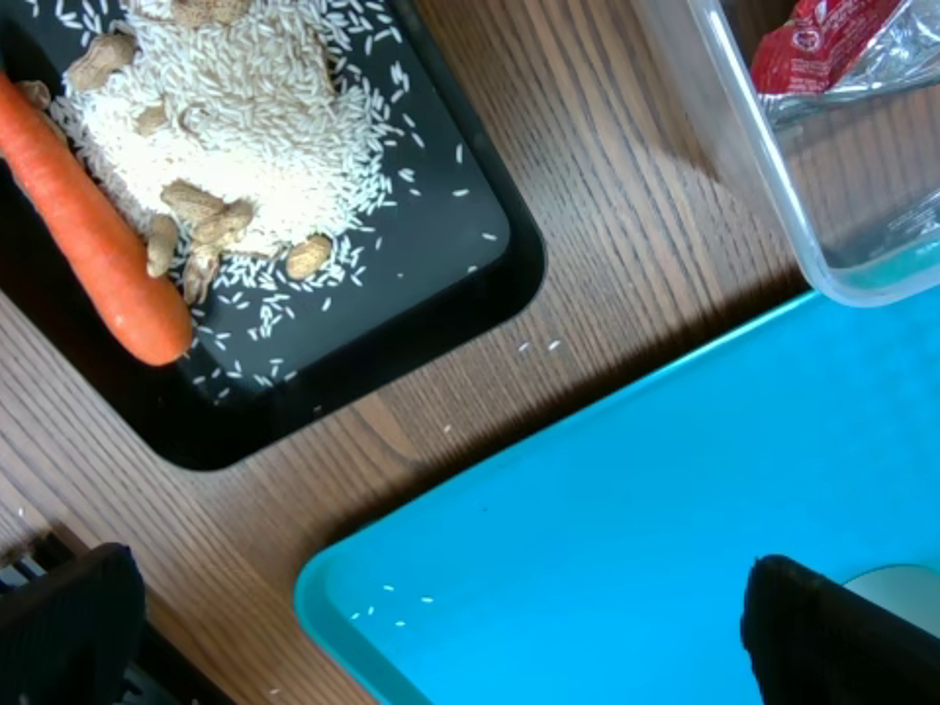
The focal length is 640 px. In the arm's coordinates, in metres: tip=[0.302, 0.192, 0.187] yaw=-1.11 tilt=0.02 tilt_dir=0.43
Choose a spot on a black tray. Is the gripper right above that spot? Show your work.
Black tray: pixel (449, 281)
Going straight down, the gripper lands at: (443, 239)
Offset right in the image: about 0.003 m
Offset up in the image: about -0.019 m
Image right, in the arm's axes = (cos(yaw), sin(yaw)) = (cos(-1.11), sin(-1.11)) = (0.445, -0.896)
Image up, in the arm's axes = (-sin(yaw), cos(yaw)) = (0.896, 0.445)
Move = offset right * image right + offset up * image up = 0.003 * (0.445, -0.896) + (-0.019) * (0.896, 0.445) = (-0.016, -0.011) m
Target = tip + move = (0.302, 0.192) + (-0.016, -0.011) = (0.286, 0.181) m
Length of the move = sqrt((-0.016)^2 + (-0.011)^2) = 0.019 m
Lined up (within 0.02 m)? 0.019 < 0.02, so yes
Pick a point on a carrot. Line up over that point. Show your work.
Carrot: pixel (140, 304)
Going straight down, the gripper lands at: (443, 239)
Offset right in the image: about -0.122 m
Offset up in the image: about -0.022 m
Image right, in the arm's axes = (cos(yaw), sin(yaw)) = (cos(-1.11), sin(-1.11)) = (0.445, -0.896)
Image up, in the arm's axes = (-sin(yaw), cos(yaw)) = (0.896, 0.445)
Move = offset right * image right + offset up * image up = -0.122 * (0.445, -0.896) + (-0.022) * (0.896, 0.445) = (-0.074, 0.100) m
Target = tip + move = (0.302, 0.192) + (-0.074, 0.100) = (0.228, 0.292) m
Length of the move = sqrt((-0.074)^2 + 0.100^2) = 0.124 m
Lined up already (within 0.02 m)? 0.124 >= 0.02, so no
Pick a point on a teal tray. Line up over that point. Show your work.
Teal tray: pixel (845, 441)
Going straight down, the gripper lands at: (443, 239)
Offset right in the image: about 0.199 m
Offset up in the image: about -0.099 m
Image right, in the arm's axes = (cos(yaw), sin(yaw)) = (cos(-1.11), sin(-1.11)) = (0.445, -0.896)
Image up, in the arm's axes = (-sin(yaw), cos(yaw)) = (0.896, 0.445)
Move = offset right * image right + offset up * image up = 0.199 * (0.445, -0.896) + (-0.099) * (0.896, 0.445) = (0.000, -0.222) m
Target = tip + move = (0.302, 0.192) + (0.000, -0.222) = (0.302, -0.030) m
Length of the move = sqrt(0.000^2 + (-0.222)^2) = 0.222 m
Lined up already (within 0.02 m)? 0.222 >= 0.02, so no
